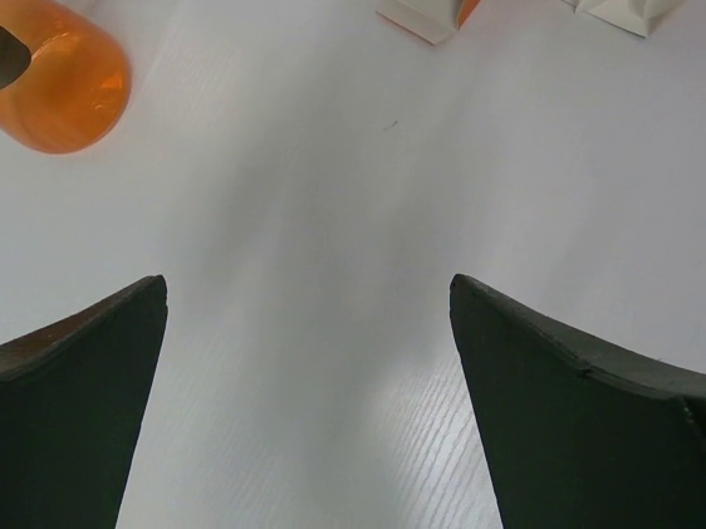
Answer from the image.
Give me the side offset to the orange carafe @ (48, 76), measured from the fingertips. A rough figure will do. Write numbers in words. Left five inches.
